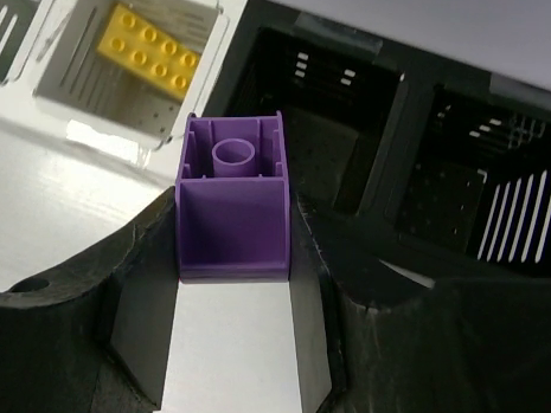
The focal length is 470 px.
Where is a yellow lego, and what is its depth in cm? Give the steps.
Pixel: (135, 44)
Endpoints: (136, 75), (162, 31)
Apparent size = √((162 - 136)² + (75 - 31)²) = 51 px
Real size ≈ 3.3 cm
Distance from the camera = focal length × real size / apparent size = 470 × 3.3 / 51 = 30.4 cm
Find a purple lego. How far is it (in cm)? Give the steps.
Pixel: (232, 181)
Endpoints: (175, 198), (288, 196)
Apparent size = √((288 - 175)² + (198 - 196)²) = 113 px
Real size ≈ 3.1 cm
Distance from the camera = focal length × real size / apparent size = 470 × 3.1 / 113 = 12.9 cm
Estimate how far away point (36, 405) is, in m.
0.057
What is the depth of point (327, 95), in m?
0.297
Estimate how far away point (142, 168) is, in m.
0.228
